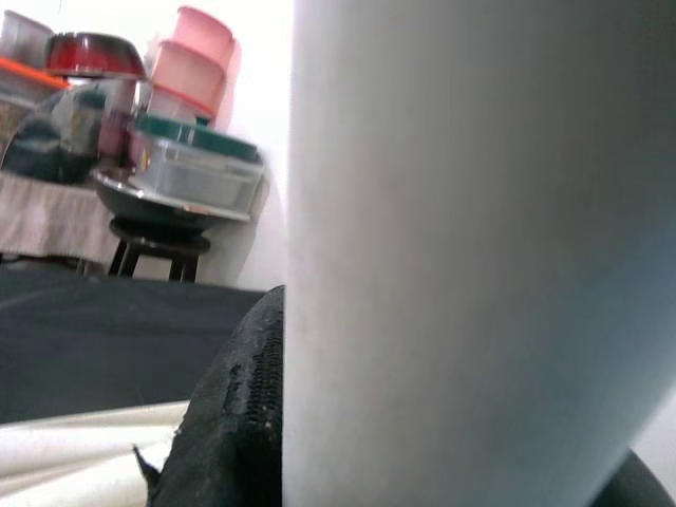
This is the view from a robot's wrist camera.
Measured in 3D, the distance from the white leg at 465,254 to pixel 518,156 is 1.1 cm.
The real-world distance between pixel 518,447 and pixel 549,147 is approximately 3.7 cm.
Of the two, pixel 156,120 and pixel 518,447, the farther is pixel 156,120.
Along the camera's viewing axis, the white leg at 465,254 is 4.7 cm out.
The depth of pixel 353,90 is 6.1 cm.
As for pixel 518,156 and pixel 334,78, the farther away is pixel 334,78.
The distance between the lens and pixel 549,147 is 4.4 cm.
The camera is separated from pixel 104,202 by 86.6 cm.
